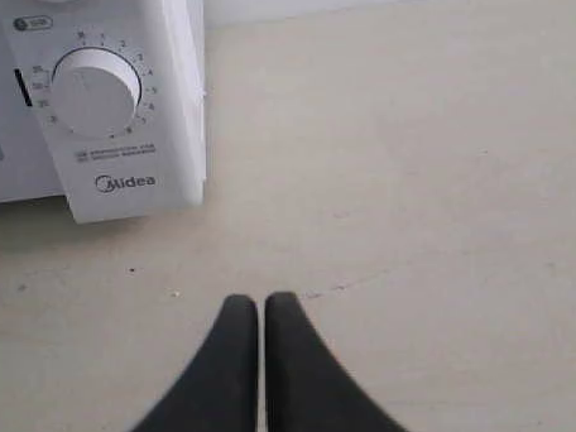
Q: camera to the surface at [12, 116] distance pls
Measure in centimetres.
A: 35.9cm
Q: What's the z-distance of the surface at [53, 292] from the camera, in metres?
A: 0.372m
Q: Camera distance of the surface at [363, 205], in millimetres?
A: 411mm
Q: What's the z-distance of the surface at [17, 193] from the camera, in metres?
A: 0.412m
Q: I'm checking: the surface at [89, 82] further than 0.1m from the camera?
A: yes
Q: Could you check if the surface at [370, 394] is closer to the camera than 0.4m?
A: yes
